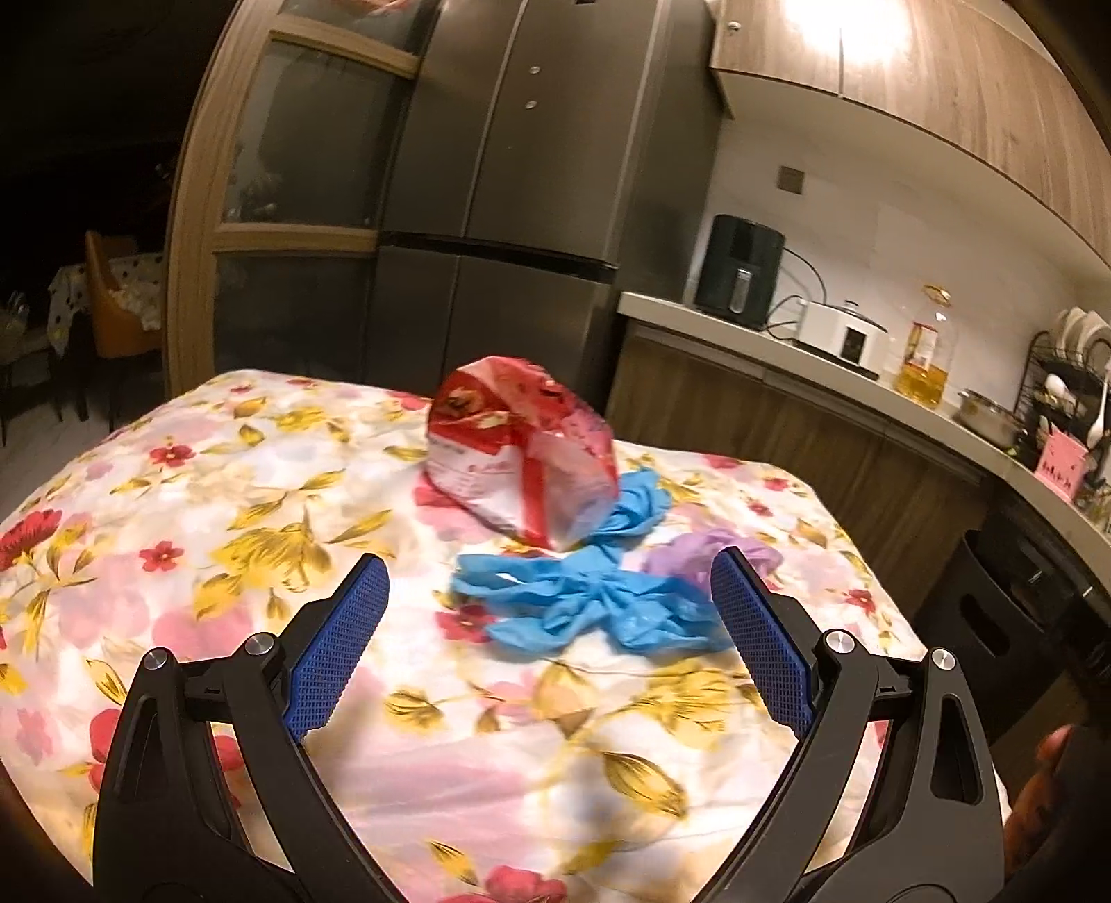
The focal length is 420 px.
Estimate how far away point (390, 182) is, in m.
0.977
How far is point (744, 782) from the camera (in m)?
0.129
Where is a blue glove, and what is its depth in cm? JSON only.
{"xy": [582, 605], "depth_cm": 20.0}
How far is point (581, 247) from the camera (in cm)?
76.2
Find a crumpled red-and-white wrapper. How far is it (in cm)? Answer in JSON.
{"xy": [520, 451], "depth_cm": 27.4}
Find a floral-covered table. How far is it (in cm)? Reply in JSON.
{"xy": [207, 486], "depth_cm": 21.5}
